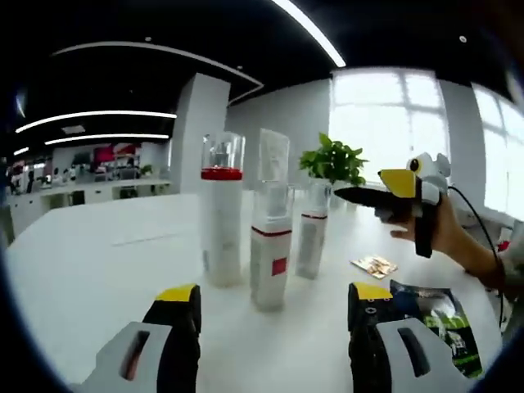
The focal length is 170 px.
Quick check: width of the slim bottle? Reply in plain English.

Maybe 3.0 cm.

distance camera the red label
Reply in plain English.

Somewhere near 14.0 cm.

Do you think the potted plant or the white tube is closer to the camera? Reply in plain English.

It's the white tube.

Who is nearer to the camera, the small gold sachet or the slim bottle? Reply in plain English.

That would be the slim bottle.

